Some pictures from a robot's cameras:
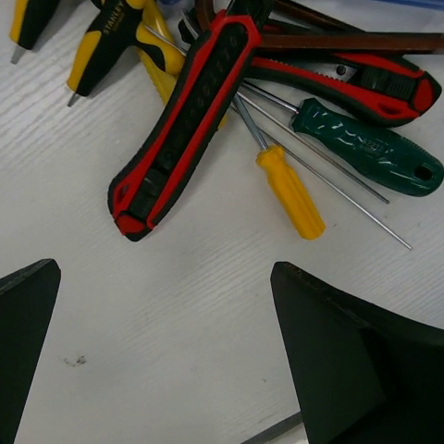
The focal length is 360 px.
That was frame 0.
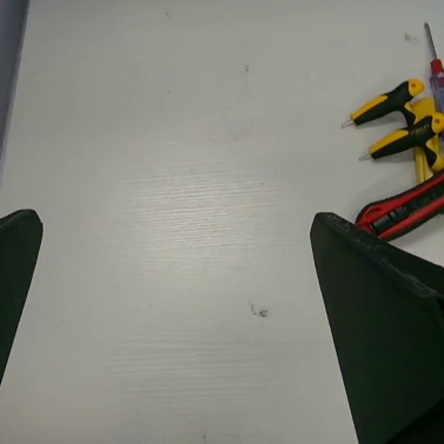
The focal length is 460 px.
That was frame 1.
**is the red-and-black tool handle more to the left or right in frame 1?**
right

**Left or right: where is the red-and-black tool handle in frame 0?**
left

